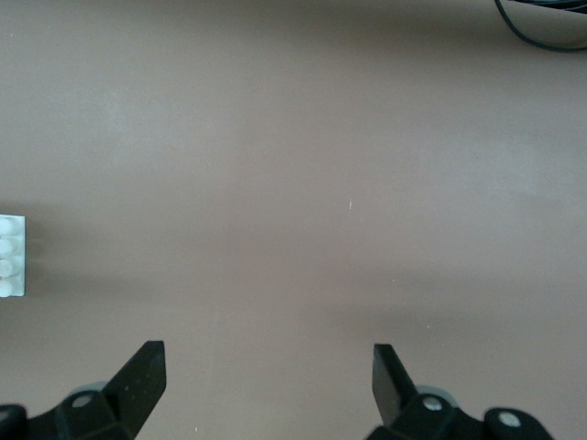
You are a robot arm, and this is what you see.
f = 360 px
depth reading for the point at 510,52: 557 mm
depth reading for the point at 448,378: 604 mm
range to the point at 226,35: 537 mm
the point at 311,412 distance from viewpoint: 601 mm
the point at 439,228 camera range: 579 mm
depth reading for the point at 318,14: 540 mm
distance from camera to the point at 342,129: 558 mm
